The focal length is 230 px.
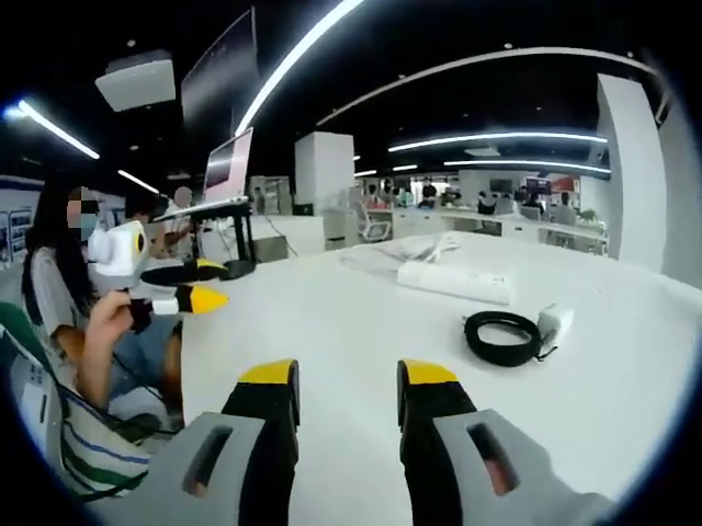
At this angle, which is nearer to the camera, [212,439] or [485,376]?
[212,439]

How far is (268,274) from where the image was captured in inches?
19.61

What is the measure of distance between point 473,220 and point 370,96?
2465 millimetres

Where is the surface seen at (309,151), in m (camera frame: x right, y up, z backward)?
(-0.802, 2.310, -4.375)

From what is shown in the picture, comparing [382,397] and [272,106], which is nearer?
[382,397]

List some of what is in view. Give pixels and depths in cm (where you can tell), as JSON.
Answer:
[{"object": "white desk", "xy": [329, 329], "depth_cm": 27.2}, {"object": "charger", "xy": [553, 321]}]

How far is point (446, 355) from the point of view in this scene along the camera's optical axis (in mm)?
206

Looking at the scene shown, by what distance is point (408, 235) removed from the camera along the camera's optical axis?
9.448ft

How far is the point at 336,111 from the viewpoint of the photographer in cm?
351.0

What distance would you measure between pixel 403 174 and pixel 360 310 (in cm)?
554.0

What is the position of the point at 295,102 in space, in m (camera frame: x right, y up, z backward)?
(-0.895, 2.717, -3.165)

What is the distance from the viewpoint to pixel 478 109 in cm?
277.0

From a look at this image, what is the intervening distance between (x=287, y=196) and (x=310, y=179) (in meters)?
1.014

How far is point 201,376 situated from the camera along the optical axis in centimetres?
17.0

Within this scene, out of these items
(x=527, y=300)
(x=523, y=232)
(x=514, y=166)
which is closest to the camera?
(x=527, y=300)

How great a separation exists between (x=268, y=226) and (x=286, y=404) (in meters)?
1.984

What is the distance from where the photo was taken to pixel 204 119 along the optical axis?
81.0 cm

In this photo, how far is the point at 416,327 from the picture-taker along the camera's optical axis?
26.7cm
